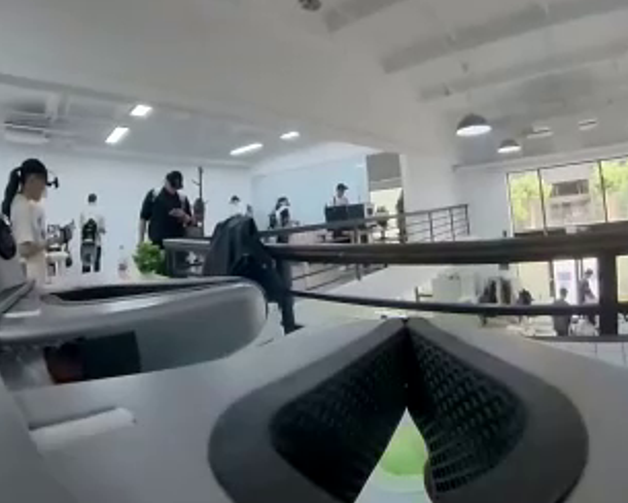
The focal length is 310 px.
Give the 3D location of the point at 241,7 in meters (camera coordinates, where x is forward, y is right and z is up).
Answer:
(2.761, -0.942, 2.495)

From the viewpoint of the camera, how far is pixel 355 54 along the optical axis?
4005 millimetres

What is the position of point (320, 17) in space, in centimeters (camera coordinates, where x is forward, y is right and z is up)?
(332.7, -8.7, 294.0)

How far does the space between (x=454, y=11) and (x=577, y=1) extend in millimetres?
1704

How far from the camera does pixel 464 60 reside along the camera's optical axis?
376.4cm

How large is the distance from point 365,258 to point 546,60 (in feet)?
15.684

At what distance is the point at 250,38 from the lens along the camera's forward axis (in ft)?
10.054

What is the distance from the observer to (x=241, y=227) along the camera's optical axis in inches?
62.84

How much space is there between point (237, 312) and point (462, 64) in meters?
5.184

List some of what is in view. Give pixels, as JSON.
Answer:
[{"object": "green vegetable", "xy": [400, 452]}]

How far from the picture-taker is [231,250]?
1554 millimetres

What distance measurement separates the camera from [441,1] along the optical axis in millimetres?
2715

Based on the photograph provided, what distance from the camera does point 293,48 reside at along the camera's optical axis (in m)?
3.387

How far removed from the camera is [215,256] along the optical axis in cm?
162.4
